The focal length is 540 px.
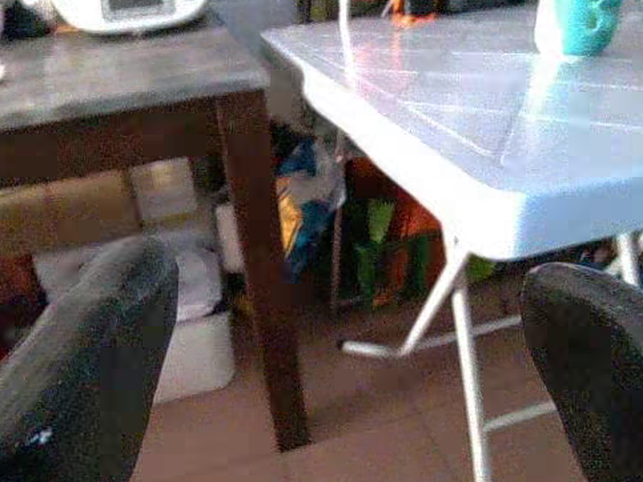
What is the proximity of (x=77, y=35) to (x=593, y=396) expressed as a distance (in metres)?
1.11

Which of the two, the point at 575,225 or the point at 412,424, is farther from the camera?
the point at 412,424

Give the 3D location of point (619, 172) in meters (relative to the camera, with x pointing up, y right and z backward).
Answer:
(0.041, 0.179, -0.325)

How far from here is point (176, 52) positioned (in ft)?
2.53

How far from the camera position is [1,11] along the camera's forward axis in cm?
96.8

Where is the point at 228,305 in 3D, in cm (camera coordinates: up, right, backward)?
(-12.7, -18.2, -106.2)

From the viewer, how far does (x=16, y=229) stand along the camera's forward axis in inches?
42.41

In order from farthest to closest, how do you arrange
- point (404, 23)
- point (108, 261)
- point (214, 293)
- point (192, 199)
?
point (192, 199) → point (214, 293) → point (404, 23) → point (108, 261)

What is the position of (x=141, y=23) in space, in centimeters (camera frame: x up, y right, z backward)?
(35.7, -29.4, -88.3)

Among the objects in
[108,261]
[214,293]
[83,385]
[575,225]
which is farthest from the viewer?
[214,293]

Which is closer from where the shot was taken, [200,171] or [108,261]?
[108,261]

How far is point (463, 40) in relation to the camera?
0.71 meters

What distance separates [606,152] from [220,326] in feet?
2.71

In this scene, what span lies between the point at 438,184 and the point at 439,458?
735 millimetres

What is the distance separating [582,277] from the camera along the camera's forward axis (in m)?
0.09

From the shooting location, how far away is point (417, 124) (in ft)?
1.42

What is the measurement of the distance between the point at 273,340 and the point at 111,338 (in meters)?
0.81

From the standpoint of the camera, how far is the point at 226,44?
79.3 centimetres

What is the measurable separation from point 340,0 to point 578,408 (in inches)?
37.86

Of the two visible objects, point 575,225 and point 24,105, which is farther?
point 24,105

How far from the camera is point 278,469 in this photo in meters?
0.97

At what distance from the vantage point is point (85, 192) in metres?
1.09

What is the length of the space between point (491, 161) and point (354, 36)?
1.675ft
